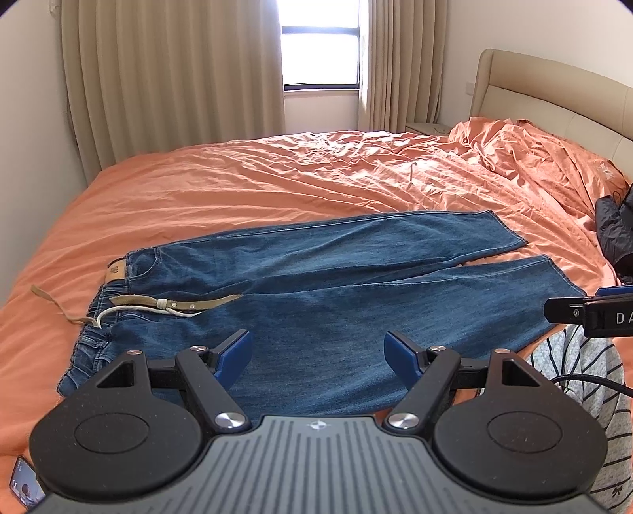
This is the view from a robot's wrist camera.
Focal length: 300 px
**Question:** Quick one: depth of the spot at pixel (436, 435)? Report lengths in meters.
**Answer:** 0.054 m.

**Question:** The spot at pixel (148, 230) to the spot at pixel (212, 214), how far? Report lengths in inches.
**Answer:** 6.5 in.

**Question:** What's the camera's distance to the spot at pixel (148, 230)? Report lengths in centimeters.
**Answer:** 61.8 cm.

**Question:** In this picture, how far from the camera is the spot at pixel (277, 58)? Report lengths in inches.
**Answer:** 58.4 in.

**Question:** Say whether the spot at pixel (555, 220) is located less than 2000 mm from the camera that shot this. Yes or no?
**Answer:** Yes.

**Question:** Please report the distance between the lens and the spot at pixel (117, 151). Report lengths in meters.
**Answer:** 1.495 m.

